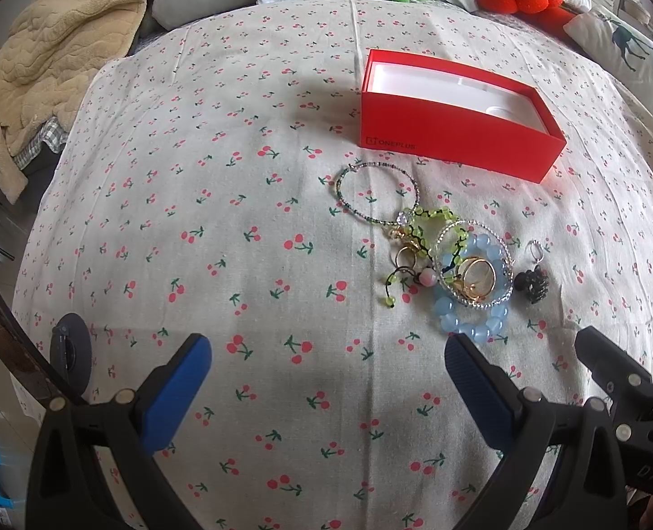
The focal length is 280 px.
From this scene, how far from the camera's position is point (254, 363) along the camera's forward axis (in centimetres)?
14.8

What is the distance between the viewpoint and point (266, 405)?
137 mm

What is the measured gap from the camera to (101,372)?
0.153 metres

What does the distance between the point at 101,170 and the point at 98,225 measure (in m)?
0.096

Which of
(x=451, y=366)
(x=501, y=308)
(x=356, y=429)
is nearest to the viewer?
(x=451, y=366)

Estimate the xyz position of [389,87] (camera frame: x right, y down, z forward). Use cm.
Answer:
(5.6, -15.6, 20.5)

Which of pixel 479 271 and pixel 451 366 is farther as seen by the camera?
pixel 479 271

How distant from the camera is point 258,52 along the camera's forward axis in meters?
0.310

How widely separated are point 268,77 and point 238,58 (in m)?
0.103

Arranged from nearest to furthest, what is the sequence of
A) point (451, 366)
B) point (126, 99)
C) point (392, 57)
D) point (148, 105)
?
point (451, 366) < point (392, 57) < point (148, 105) < point (126, 99)

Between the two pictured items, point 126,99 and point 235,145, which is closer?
point 235,145

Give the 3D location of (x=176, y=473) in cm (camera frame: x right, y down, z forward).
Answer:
(-9.3, 13.1, 11.8)

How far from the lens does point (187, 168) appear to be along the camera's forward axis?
0.219 meters

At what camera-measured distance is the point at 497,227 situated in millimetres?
182

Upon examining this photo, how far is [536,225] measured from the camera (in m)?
0.177

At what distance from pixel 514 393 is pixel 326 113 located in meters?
0.259

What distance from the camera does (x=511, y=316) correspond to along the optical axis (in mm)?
153

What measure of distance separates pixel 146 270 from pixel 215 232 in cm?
6.6

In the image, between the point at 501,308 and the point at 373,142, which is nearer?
the point at 501,308

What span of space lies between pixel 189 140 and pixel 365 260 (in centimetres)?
21.1

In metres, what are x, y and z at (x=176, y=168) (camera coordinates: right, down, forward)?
(-0.140, -0.089, 0.221)

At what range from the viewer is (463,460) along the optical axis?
11.3 centimetres

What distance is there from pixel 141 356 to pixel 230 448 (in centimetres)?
8.9
